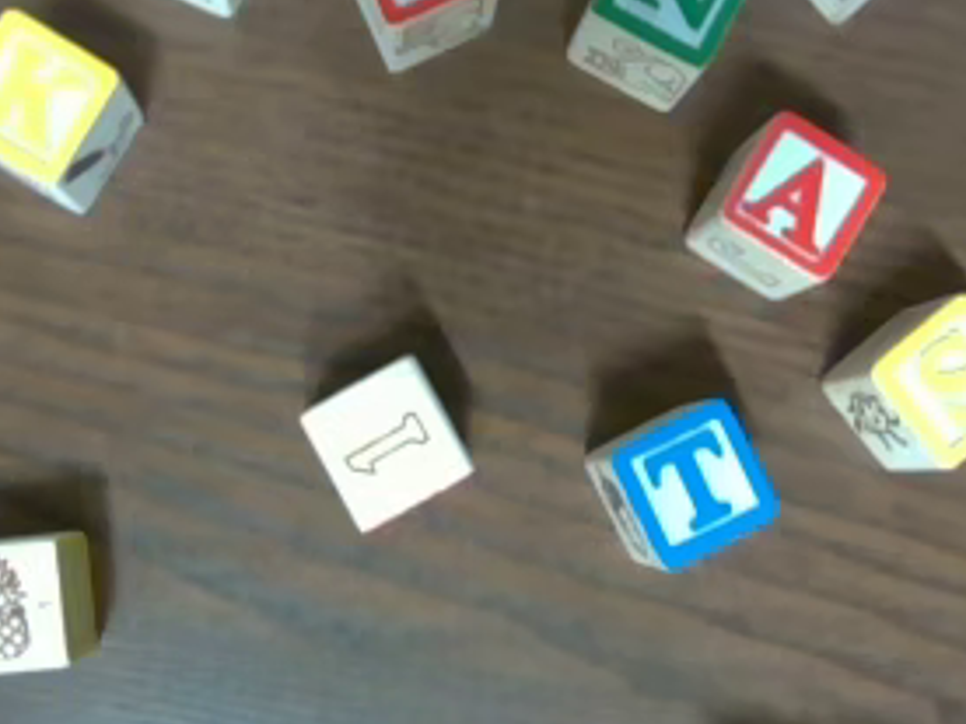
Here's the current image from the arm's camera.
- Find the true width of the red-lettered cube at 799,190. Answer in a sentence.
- The width across the red-lettered cube at 799,190 works out to 3.2cm.
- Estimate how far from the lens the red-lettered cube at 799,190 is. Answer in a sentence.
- Judging by eye, the red-lettered cube at 799,190 is 25.6cm from the camera.
